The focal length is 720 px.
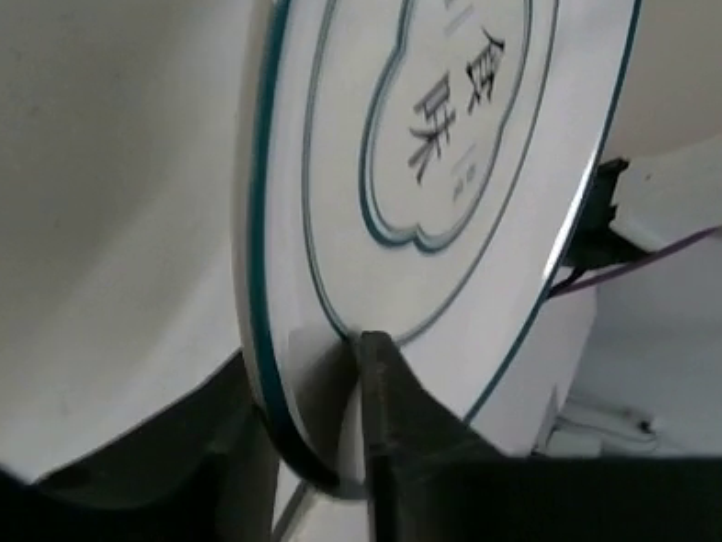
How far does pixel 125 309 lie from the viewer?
12.45 inches

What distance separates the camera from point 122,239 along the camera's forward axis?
307 mm

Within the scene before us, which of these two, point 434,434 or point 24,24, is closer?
point 434,434

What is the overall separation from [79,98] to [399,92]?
181 millimetres

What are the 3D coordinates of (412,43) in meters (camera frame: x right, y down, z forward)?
(0.010, -0.044, 0.139)

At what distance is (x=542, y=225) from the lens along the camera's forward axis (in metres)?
0.221

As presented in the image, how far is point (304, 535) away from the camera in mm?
484

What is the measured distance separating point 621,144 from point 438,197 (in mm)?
862

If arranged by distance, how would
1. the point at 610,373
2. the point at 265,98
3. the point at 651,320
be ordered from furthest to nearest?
the point at 610,373 > the point at 651,320 > the point at 265,98

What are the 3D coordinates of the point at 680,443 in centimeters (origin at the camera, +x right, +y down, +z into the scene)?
(64.2, 34.6, 145.4)

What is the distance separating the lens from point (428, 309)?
182 millimetres

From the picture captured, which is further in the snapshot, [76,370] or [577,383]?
[577,383]

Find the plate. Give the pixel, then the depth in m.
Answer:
(436, 92), 0.153 m

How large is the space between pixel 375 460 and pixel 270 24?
5.3 centimetres

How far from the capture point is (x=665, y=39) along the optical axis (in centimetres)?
81.6

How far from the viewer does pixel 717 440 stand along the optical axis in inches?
54.54

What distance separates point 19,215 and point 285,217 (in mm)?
192

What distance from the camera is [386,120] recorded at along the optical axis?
0.139 meters
